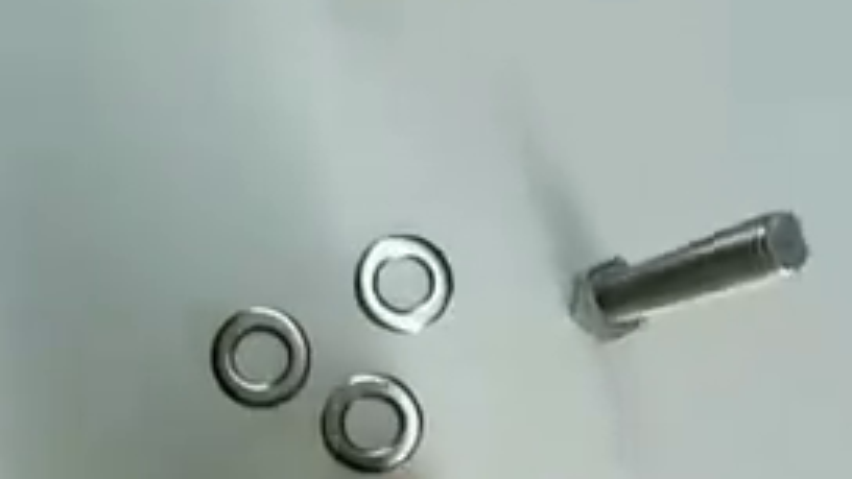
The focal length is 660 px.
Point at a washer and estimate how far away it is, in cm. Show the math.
Pixel: (396, 248)
Edge pixels: (404, 236), (404, 333)
Size in the image = 333 - 236 = 97 px
Physical size ≈ 1.9 cm
Depth = focal length · physical size / size in the image = 660 · 1.9 / 97 = 12.9 cm
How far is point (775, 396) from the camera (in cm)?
12.9
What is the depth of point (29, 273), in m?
0.128
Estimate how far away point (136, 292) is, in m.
0.129
